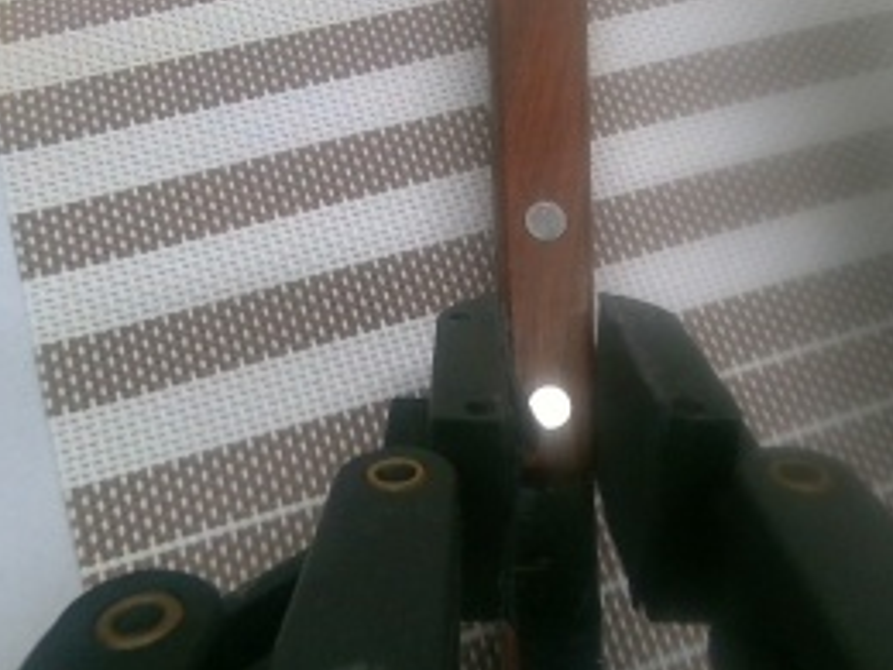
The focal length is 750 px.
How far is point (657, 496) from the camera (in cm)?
7.9
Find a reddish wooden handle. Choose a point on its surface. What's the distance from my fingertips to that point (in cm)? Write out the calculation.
Where the fingertips would meet: at (540, 364), depth ≈ 11.2 cm
Reddish wooden handle: at (551, 118), depth ≈ 10.3 cm
Ahead = object depth − fingertip depth = 10.3 − 11.2 = -0.9 cm
Right of the fingertips ≈ 0.1 cm
Down from the fingertips ≈ -3.4 cm
Straight-line distance = √(ahead² + right² + down²) = √((-0.9)² + 0.1² + (-3.4)²) = 3.5 cm
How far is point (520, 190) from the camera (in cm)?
10.2
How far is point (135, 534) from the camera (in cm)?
11.0
